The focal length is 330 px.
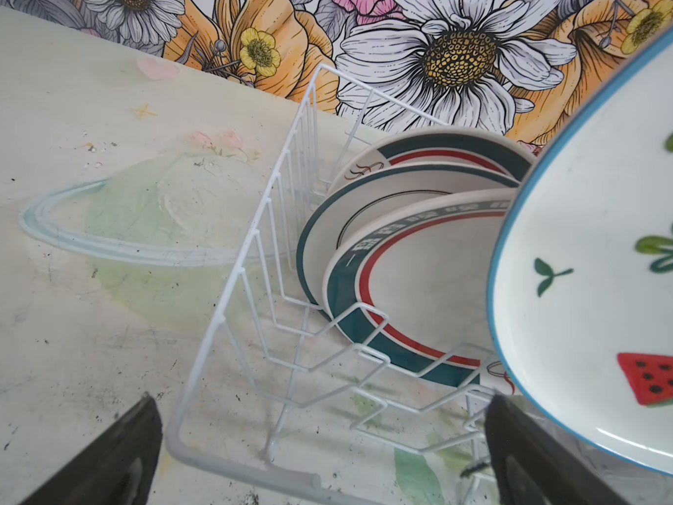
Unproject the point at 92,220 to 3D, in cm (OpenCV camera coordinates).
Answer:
(-20.4, -2.5, 26.9)

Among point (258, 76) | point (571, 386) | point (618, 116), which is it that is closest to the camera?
point (618, 116)

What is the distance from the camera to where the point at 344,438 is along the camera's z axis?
25.2 cm

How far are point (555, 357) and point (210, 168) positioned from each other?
13.16 inches

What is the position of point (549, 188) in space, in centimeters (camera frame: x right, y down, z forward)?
(6.8, -1.9, 10.7)

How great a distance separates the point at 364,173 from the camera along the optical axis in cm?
22.8

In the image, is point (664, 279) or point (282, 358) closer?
point (664, 279)

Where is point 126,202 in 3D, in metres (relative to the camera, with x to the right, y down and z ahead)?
(-0.190, -0.043, 0.290)

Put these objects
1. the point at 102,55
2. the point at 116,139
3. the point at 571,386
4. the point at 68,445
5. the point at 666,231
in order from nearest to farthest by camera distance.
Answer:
the point at 666,231
the point at 571,386
the point at 68,445
the point at 116,139
the point at 102,55

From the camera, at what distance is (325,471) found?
9.30 inches

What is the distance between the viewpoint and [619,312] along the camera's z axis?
5.31 inches

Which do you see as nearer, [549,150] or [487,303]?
[549,150]

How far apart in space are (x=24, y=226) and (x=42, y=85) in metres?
0.185

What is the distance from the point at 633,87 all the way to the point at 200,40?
1.654 feet

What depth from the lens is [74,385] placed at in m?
0.204

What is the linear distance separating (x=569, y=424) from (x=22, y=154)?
43.3cm

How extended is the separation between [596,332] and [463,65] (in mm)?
456

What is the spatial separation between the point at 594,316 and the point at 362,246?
0.110 metres

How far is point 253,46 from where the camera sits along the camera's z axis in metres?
0.449

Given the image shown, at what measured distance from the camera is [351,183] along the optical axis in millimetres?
208

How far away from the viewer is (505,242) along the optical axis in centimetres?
12.3

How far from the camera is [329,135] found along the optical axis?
18.63 inches

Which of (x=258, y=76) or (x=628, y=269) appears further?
(x=258, y=76)
